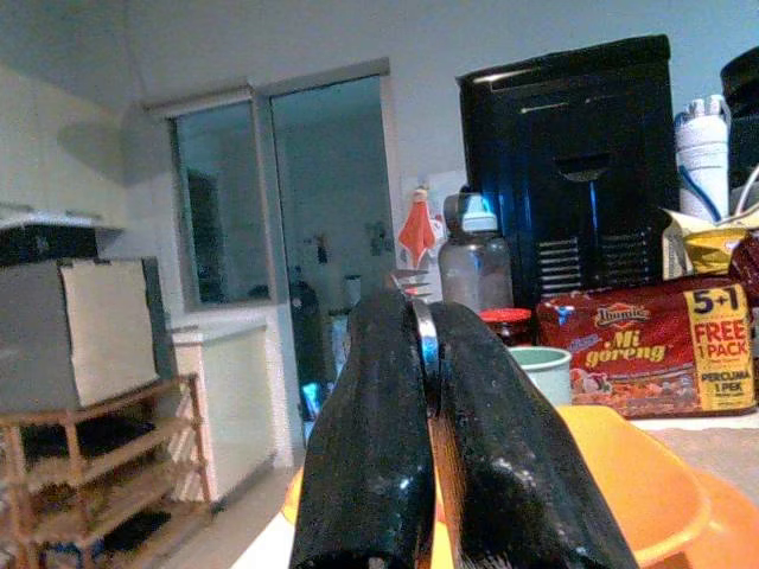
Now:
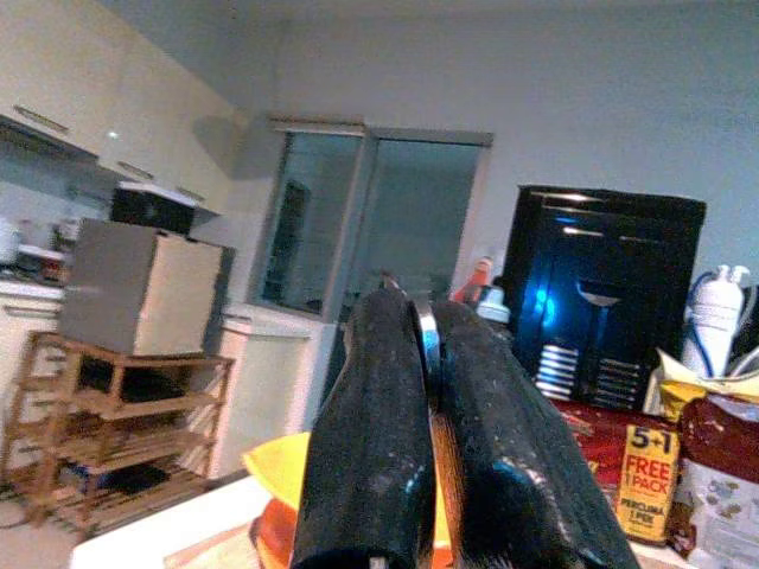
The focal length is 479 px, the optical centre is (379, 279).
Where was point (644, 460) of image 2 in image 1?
[713, 325]
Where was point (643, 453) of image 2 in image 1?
[710, 318]
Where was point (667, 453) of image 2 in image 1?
[736, 308]
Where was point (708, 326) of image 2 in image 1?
[700, 168]
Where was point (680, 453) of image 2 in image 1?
[748, 304]
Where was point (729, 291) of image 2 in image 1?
[712, 124]
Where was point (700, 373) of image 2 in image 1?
[709, 219]
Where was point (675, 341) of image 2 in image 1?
[672, 195]
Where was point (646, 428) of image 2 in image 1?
[706, 289]
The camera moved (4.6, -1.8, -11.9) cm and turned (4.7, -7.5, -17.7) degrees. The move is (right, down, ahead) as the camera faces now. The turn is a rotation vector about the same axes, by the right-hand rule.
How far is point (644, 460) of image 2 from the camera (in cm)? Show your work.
Match in image 1: (713, 325)
Lens distortion: small
Corrected for the turn = (713, 325) rotated by (-4.7, 7.5, 17.7) degrees = (782, 495)
Shift in x = 782 - 644 = 138 px
Pixels from centre = 782 - 379 = 403 px
Depth = (focal length * move right - pixels from centre * move ahead) / shift = (479 * 4.6 - 403 * (-11.9)) / 138 = (2203.4 - (-4795.7)) / 138 = 6999.1 / 138 = 50.7 cm
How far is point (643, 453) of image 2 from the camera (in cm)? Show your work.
Match in image 1: (710, 318)
Lens distortion: small
Corrected for the turn = (710, 318) rotated by (-4.7, 7.5, 17.7) degrees = (781, 486)
Shift in x = 781 - 643 = 138 px
Pixels from centre = 781 - 379 = 402 px
Depth = (focal length * move right - pixels from centre * move ahead) / shift = (479 * 4.6 - 402 * (-11.9)) / 138 = (2203.4 - (-4783.8)) / 138 = 6987.2 / 138 = 50.6 cm
